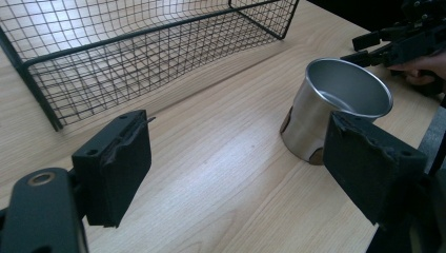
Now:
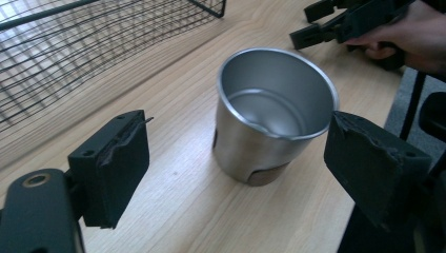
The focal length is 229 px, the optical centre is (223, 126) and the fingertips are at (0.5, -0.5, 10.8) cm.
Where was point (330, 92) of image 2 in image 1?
[386, 93]
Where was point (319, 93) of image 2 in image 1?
[375, 94]
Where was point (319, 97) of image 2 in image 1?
[375, 97]
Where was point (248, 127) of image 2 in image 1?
[330, 104]
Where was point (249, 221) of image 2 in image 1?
[310, 188]
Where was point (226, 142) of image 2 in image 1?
[301, 122]
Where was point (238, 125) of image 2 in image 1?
[319, 104]
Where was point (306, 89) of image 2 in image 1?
[364, 92]
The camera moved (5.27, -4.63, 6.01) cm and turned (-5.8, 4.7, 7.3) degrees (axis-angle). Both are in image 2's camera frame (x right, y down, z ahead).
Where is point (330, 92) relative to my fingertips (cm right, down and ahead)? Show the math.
Match in image 1: (386, 93)
Lens distortion: small
With the camera's turn undone = (386, 93) rotated by (5.8, -4.7, -7.3) degrees = (356, 52)
Parallax in y = 52 − 92 = -40 px
Pixels from centre = 52 − 126 = -74 px
Depth = (focal length × move down − pixels from centre × move ahead) / parallax = (229 × (-4.63) − (-74) × 6.01) / (-40) = (-1060.27 − (-444.74)) / (-40) = -615.53 / (-40) = 15.4 cm
Right of the camera = (x − centre x) × depth / focal length = (330 − 223) × 15.4 / 229 = 7.2 cm
Down from the camera = (y − centre y) × depth / focal length = (92 − 126) × 15.4 / 229 = -2.3 cm
Offset = (right, down, depth) − fingertips = (7.2, -2.3, 15.4) − (0.5, -0.5, 10.8) = (6.7, -1.8, 4.6) cm
If I closed now, would that point be between the fingertips? no
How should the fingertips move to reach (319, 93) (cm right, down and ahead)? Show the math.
Match in image 1: (375, 94)
Lens distortion: small
With the camera's turn undone = (375, 94) rotated by (5.8, -4.7, -7.3) degrees = (346, 55)
Parallax in y = 55 − 93 = -38 px
Pixels from centre = 55 − 126 = -71 px
Depth = (focal length × move down − pixels from centre × move ahead) / parallax = (229 × (-4.63) − (-71) × 6.01) / (-38) = (-1060.27 − (-426.71)) / (-38) = -633.56 / (-38) = 16.7 cm
Right of the camera = (x − centre x) × depth / focal length = (319 − 223) × 16.7 / 229 = 7.0 cm
Down from the camera = (y − centre y) × depth / focal length = (93 − 126) × 16.7 / 229 = -2.4 cm
Offset = (right, down, depth) − fingertips = (7.0, -2.4, 16.7) − (0.5, -0.5, 10.8) = (6.5, -1.9, 5.9) cm
If I closed now, would that point be between the fingertips? no
